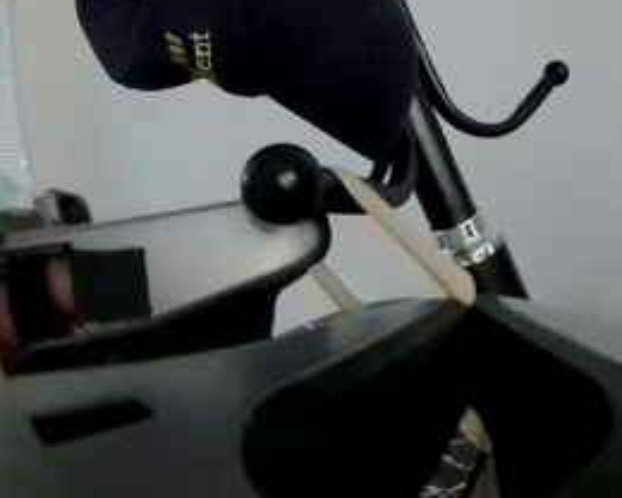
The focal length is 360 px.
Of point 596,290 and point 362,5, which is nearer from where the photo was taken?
point 362,5

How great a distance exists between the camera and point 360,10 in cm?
13.0

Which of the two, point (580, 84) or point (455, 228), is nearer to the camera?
point (455, 228)

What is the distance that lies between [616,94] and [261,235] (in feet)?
2.216

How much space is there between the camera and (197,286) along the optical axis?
4.41 inches

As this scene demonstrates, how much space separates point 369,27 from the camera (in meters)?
0.132

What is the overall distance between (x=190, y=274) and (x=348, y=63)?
102 millimetres

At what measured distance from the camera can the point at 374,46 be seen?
136 millimetres

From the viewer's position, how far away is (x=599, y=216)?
562 millimetres

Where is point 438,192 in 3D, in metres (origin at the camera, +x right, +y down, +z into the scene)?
(0.071, -0.030, 0.198)

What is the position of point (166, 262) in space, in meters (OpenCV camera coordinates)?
(-0.041, 0.005, 0.112)

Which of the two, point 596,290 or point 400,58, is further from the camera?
point 596,290

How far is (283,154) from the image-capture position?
9.4cm

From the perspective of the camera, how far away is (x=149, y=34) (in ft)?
0.488

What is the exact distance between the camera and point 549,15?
424 mm

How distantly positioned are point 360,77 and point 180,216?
0.301 ft

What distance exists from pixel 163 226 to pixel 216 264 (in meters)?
0.018
